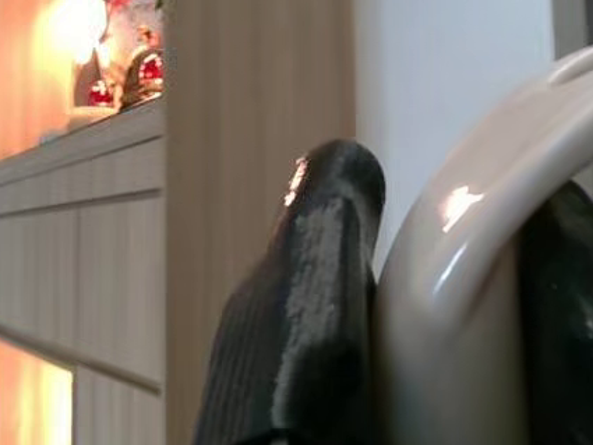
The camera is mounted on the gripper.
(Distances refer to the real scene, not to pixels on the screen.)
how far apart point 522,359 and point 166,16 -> 100.6 cm.
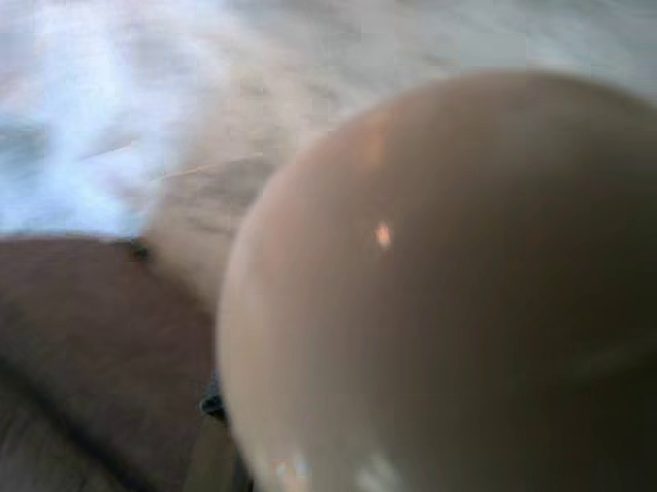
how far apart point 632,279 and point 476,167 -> 4.8 cm.
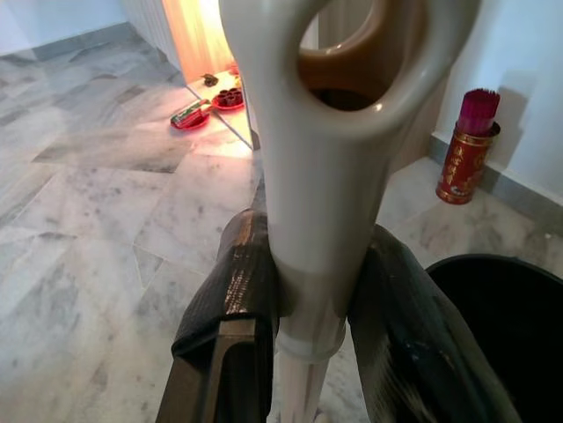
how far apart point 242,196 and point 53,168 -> 79.1 cm.
